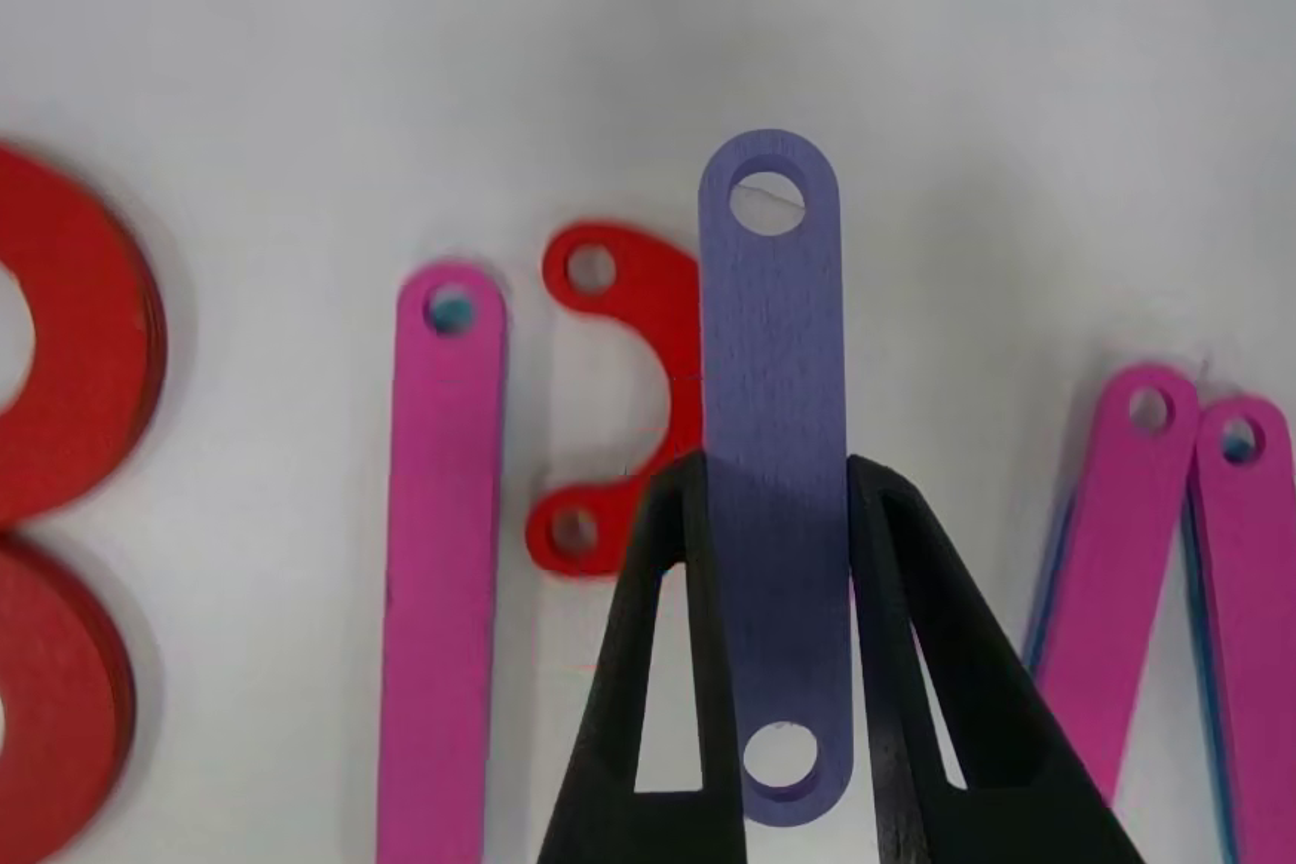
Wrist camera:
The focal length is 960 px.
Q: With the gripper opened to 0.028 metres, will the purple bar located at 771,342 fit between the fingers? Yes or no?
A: Yes
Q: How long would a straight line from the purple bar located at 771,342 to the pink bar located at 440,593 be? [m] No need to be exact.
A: 0.09 metres
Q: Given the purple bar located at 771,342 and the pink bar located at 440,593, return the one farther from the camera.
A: The pink bar
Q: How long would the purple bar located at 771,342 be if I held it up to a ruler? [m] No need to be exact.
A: 0.09 metres
